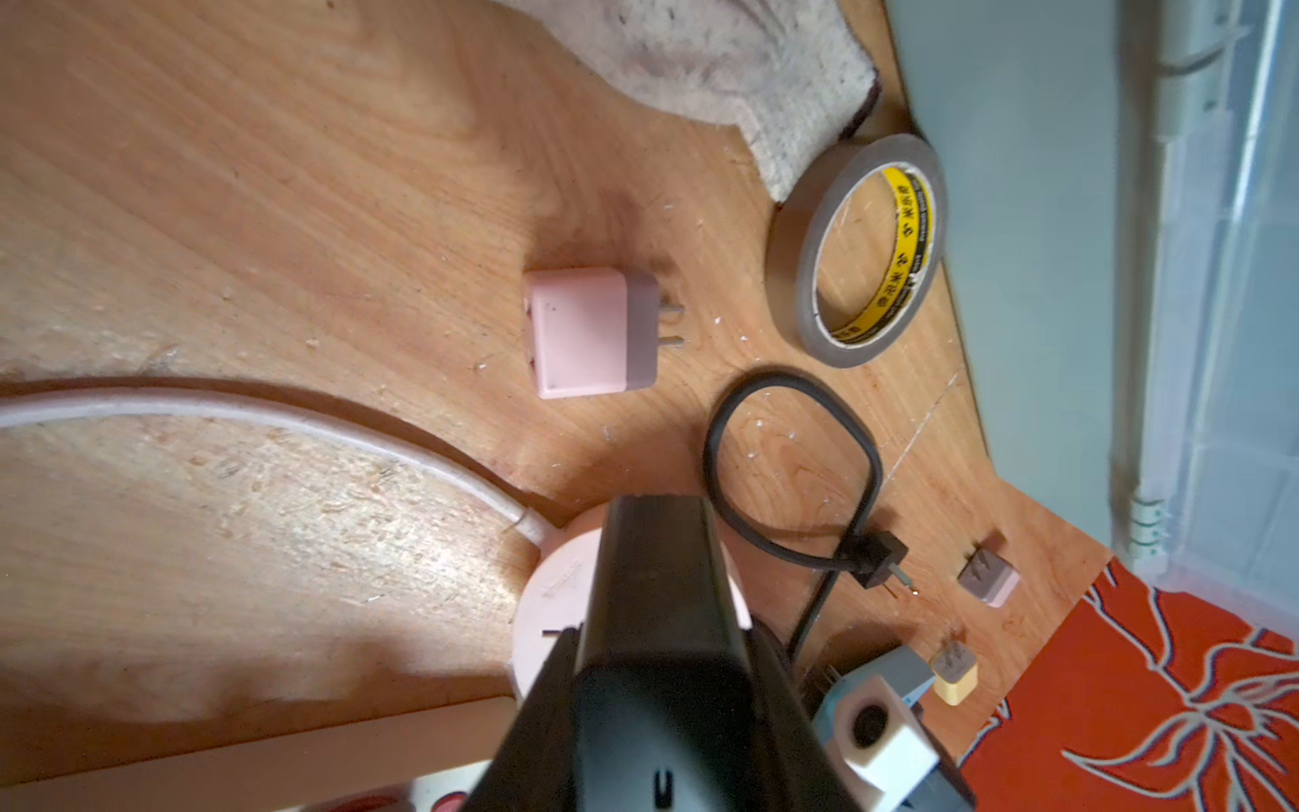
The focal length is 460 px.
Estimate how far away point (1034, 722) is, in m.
0.645
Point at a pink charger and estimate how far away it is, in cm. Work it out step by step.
Location: (586, 330)
Endpoints: (524, 336), (657, 324)
Apparent span = sqrt((657 - 524)^2 + (336 - 324)^2) = 134 px
True span: about 4.7 cm
Depth = focal length * true span / apparent span = 460 * 4.7 / 134 = 16.1 cm
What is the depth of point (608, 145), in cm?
16.3
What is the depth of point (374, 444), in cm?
16.1
